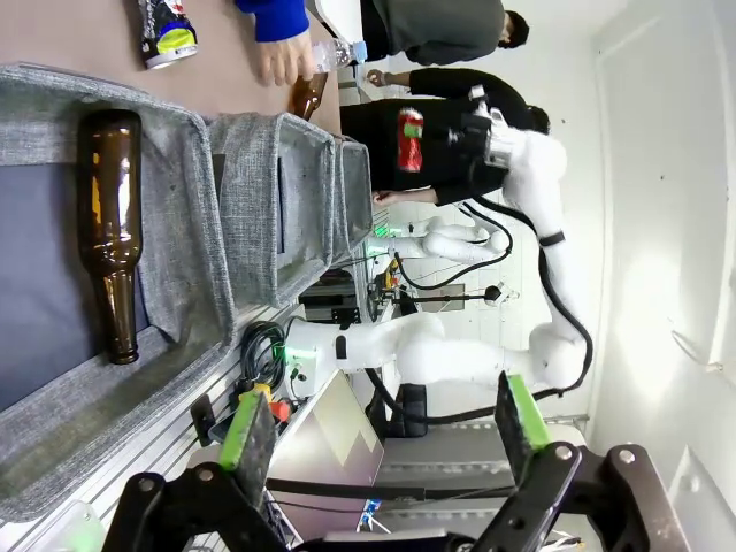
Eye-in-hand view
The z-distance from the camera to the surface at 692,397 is 204 cm.
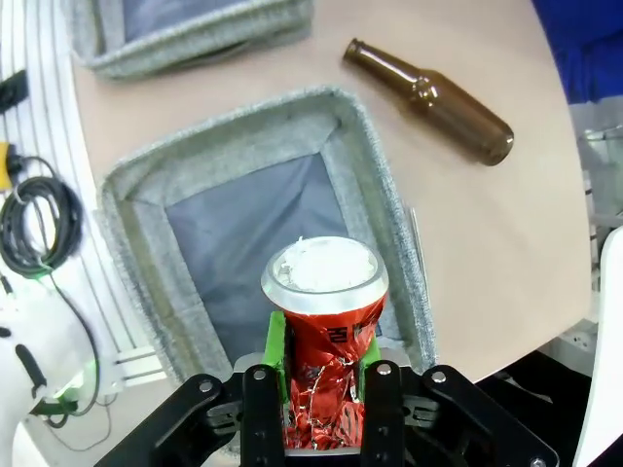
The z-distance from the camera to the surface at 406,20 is 33 cm.
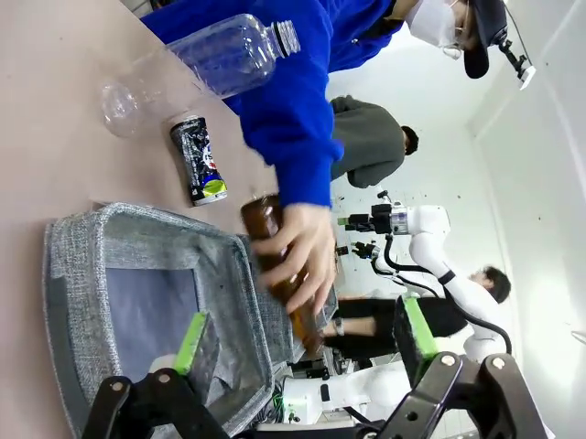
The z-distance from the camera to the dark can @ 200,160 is 46 cm.
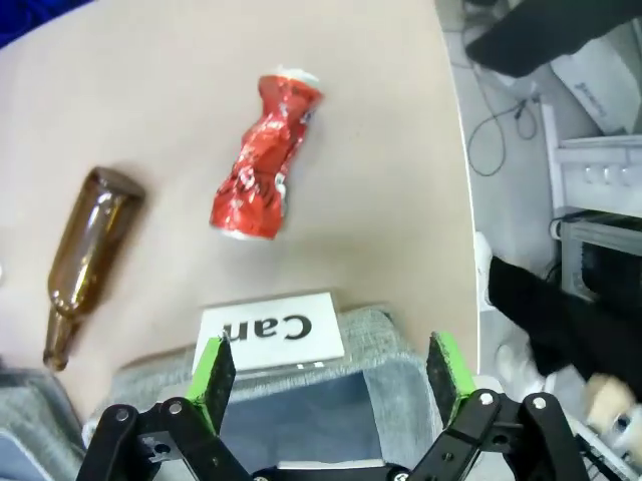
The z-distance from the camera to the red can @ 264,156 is 24 cm.
